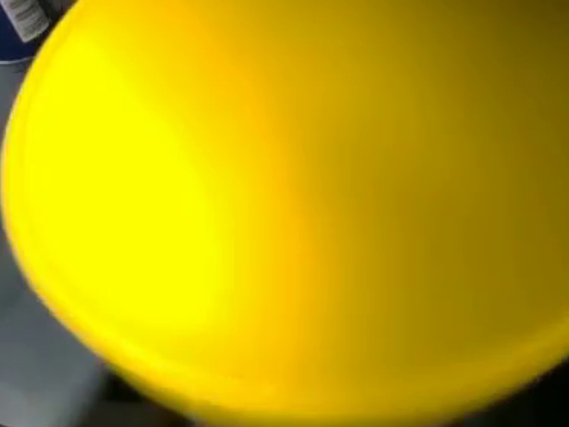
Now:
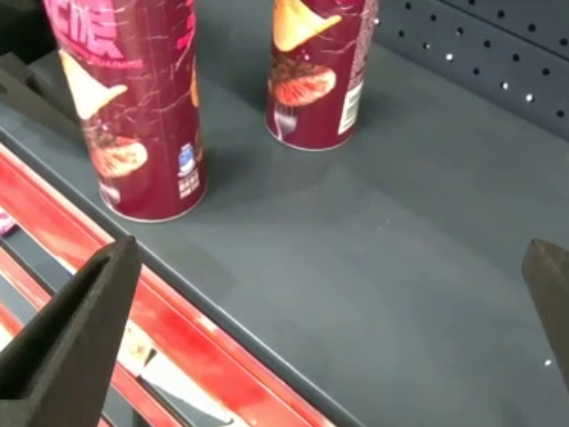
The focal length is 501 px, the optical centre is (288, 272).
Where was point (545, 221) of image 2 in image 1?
out of view
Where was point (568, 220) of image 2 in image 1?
out of view
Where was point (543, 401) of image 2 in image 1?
out of view
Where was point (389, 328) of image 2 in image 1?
out of view
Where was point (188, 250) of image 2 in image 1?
out of view
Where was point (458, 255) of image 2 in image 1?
out of view
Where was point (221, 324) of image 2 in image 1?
out of view
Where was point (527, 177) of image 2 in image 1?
out of view
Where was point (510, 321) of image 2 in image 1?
out of view
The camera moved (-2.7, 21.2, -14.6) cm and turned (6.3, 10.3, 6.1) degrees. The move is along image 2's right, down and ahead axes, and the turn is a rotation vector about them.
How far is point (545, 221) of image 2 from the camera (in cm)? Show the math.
Match in image 1: out of view, so can't triangulate
Depth by eye ≈ 32.1 cm
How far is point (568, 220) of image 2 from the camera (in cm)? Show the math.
Match in image 1: out of view, so can't triangulate
Depth by eye ≈ 32.3 cm
